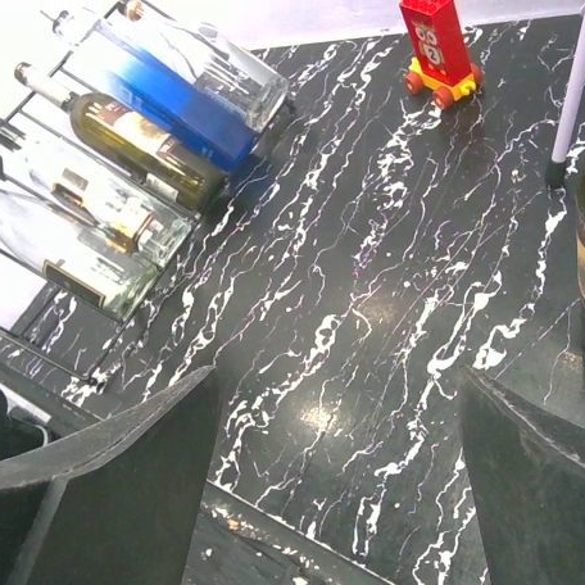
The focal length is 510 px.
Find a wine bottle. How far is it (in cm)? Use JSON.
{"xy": [108, 127], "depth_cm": 64.6}
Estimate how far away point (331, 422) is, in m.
0.468
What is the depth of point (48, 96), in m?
0.652
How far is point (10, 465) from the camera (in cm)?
7.6
